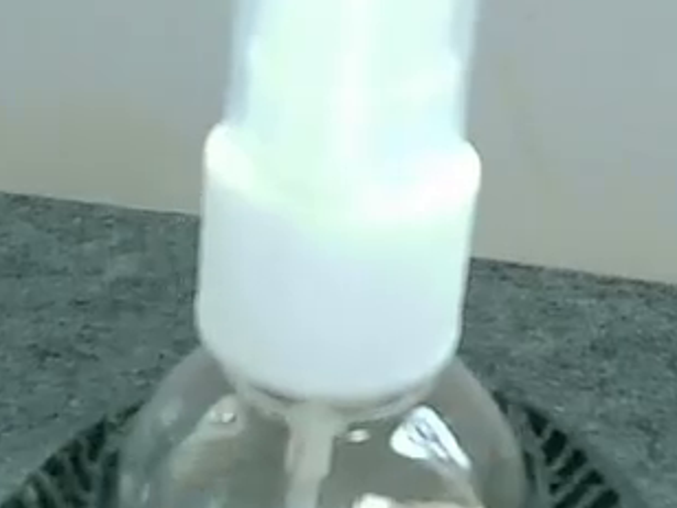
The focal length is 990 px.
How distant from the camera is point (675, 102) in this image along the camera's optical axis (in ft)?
0.870

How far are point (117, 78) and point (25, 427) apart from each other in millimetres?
106

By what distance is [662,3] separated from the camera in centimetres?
25.1

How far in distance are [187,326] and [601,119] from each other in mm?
124

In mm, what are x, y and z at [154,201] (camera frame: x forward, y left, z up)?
(303, 57, 16)

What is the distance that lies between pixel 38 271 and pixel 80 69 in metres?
0.059

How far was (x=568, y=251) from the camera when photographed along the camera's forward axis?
295mm

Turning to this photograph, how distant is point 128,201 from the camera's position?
0.304 m

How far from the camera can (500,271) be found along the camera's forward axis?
11.59 inches

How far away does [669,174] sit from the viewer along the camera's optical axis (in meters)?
0.277

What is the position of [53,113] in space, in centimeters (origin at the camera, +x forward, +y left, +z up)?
(29.0, 8.4, 4.2)

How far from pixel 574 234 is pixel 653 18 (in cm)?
6.6

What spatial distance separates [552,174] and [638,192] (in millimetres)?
24

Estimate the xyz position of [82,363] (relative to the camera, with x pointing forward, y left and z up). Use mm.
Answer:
(245, 64, -27)

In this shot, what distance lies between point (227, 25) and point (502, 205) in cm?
9.4

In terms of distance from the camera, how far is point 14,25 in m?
0.276

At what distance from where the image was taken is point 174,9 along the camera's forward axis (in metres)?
0.268

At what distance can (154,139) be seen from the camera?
29.1 centimetres
